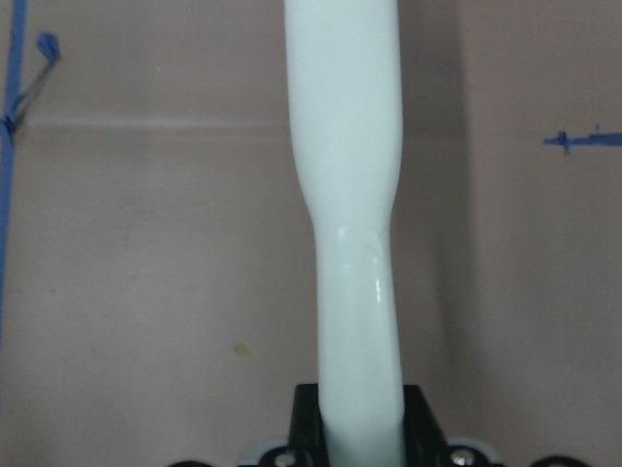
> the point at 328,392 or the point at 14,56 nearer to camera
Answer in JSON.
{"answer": "point at 328,392"}
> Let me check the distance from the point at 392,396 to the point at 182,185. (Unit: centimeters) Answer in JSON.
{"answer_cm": 25.4}
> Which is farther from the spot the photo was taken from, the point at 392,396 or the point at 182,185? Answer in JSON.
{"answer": "point at 182,185"}
